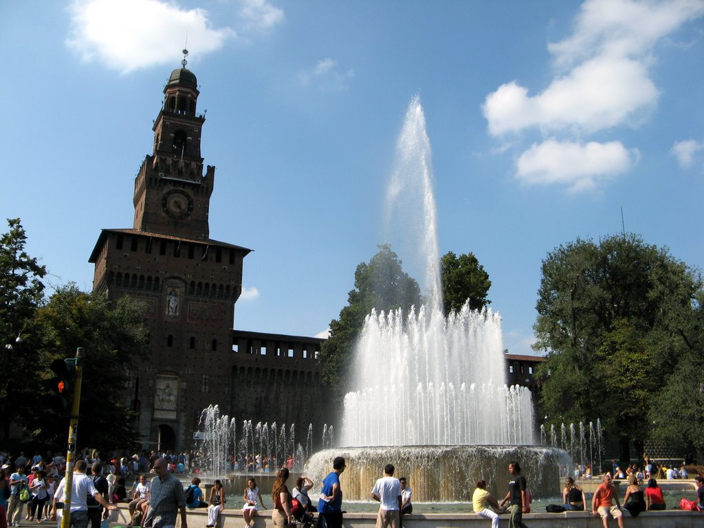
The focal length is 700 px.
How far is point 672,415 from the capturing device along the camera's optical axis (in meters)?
29.4

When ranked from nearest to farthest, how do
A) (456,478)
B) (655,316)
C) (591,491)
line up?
(456,478), (591,491), (655,316)

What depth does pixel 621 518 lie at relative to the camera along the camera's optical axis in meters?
10.3

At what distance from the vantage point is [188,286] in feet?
148

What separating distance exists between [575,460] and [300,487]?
30.1 m

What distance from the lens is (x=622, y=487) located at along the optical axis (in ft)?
73.3

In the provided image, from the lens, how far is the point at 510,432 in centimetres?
2359

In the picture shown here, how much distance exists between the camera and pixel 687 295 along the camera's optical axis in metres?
32.1

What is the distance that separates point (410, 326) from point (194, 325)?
23.2m

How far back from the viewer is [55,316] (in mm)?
29188

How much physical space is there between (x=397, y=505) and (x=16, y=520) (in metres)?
9.45

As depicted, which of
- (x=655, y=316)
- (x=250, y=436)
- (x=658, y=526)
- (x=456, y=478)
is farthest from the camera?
(x=250, y=436)

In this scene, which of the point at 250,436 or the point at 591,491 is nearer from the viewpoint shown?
the point at 591,491

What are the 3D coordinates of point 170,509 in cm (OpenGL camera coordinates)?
(-185, -250, -717)

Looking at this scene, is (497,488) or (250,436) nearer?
(497,488)

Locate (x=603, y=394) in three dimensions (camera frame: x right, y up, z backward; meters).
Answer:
(12.18, -6.30, -34.03)

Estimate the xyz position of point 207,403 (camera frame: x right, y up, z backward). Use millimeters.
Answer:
(-8932, -8635, -43438)

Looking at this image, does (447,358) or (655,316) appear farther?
(655,316)

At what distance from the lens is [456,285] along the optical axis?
3684 cm

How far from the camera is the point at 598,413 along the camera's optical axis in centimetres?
3362

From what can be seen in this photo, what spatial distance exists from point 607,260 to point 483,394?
53.8 feet

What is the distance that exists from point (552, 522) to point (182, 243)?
3840 cm

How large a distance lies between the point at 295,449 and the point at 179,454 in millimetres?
8214
